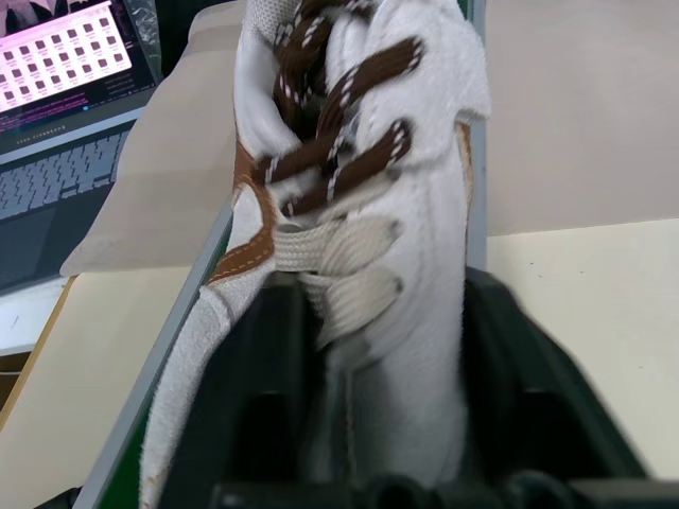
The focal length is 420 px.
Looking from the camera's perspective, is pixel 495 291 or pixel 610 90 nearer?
pixel 495 291

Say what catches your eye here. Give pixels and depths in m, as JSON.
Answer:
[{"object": "white shoe", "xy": [361, 211], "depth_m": 0.070}]

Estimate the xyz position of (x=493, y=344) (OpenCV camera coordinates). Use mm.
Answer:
(23, 13, 63)

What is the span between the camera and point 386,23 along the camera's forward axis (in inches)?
3.11

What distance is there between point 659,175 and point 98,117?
0.555 meters

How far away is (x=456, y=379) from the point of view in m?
0.069

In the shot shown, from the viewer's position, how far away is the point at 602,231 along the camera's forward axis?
18.9 centimetres

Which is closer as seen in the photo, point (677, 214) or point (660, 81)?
point (677, 214)

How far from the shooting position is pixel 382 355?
68 millimetres

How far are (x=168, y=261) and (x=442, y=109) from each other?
0.206m

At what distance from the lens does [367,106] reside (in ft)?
0.237

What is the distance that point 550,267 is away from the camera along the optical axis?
18.2cm

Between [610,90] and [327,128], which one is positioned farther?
[610,90]

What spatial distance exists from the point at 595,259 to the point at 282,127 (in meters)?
0.153

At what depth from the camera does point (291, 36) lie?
10.3 cm

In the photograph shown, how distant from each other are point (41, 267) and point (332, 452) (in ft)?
1.327

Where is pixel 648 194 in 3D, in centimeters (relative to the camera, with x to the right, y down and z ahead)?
(14.9, -2.9, 19.8)

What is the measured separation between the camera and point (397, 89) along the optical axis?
0.072 metres
